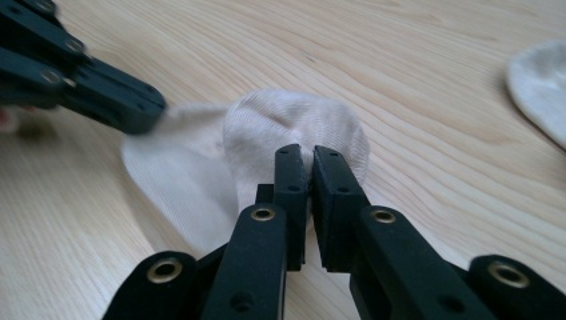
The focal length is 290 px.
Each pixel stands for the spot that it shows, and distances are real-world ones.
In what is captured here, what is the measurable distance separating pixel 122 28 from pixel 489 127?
286 millimetres

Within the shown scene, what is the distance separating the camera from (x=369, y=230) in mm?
64

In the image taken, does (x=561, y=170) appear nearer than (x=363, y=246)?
No

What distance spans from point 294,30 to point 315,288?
198 millimetres

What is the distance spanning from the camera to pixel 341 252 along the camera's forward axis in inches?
3.00

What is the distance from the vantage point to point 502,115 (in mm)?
175

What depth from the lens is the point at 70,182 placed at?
0.507 feet

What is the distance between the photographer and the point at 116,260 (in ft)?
0.425

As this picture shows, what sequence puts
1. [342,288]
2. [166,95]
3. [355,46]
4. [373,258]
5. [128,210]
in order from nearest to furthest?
[373,258]
[342,288]
[128,210]
[166,95]
[355,46]

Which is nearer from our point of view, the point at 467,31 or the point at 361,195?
the point at 361,195

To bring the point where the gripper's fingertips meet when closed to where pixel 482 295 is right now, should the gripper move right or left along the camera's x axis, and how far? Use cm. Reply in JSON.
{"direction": "right", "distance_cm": 2.9}

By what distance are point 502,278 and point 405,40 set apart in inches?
8.29

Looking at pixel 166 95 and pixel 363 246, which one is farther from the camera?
pixel 166 95

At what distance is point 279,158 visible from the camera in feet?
0.294

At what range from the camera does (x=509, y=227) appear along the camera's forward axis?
0.437 feet

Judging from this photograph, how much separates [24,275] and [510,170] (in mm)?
239

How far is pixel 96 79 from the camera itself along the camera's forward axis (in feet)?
0.447

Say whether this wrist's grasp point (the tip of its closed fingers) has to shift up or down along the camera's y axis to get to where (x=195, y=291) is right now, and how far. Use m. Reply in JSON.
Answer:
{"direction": "down", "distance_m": 0.020}

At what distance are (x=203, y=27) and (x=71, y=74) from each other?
0.130 metres

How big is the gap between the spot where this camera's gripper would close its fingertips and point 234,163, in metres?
0.028

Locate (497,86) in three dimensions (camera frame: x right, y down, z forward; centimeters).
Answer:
(14.2, -4.9, 19.0)

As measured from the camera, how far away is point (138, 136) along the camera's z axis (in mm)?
153

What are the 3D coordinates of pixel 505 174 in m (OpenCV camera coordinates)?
(0.116, 0.007, 0.150)

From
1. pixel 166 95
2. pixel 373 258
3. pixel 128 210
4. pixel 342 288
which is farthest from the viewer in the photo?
pixel 166 95

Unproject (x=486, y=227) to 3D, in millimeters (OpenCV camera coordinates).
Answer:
(95, 31, 133)

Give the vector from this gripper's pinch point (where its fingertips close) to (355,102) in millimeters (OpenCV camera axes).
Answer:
(38, -43, 72)

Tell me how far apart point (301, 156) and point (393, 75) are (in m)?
0.140
